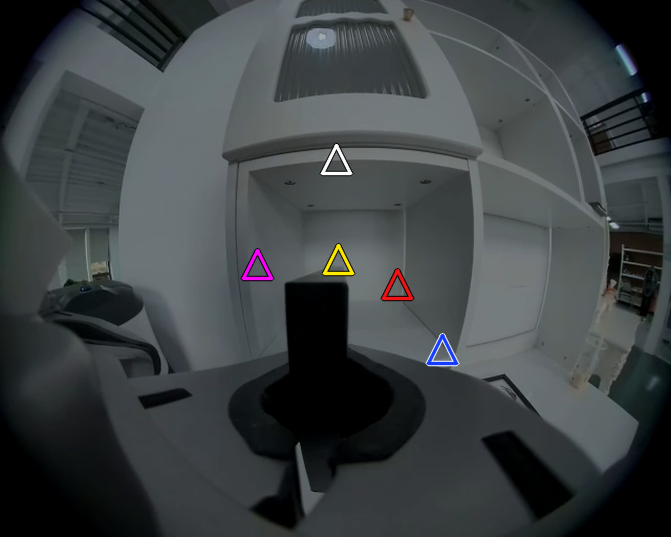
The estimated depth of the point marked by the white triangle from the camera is 0.146 m.
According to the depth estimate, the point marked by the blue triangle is 0.179 m from the camera.
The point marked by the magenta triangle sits 0.189 m from the camera.
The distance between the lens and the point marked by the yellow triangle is 0.396 m.
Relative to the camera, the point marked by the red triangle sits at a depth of 0.389 m.
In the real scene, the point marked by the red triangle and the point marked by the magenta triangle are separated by 0.331 m, point to point.
